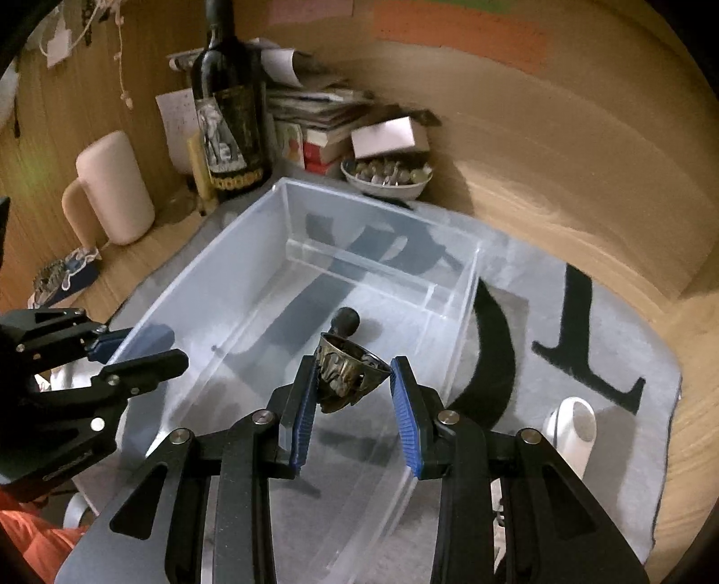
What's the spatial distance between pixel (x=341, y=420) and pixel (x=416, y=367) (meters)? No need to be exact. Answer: Roughly 0.07 m.
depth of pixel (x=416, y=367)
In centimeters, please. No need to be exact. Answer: Roughly 19 cm.
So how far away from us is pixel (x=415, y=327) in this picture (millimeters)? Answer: Roughly 215 mm.
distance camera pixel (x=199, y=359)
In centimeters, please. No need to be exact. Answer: Roughly 19 cm.
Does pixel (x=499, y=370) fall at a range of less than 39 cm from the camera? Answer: Yes.
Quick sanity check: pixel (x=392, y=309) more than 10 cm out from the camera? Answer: Yes.
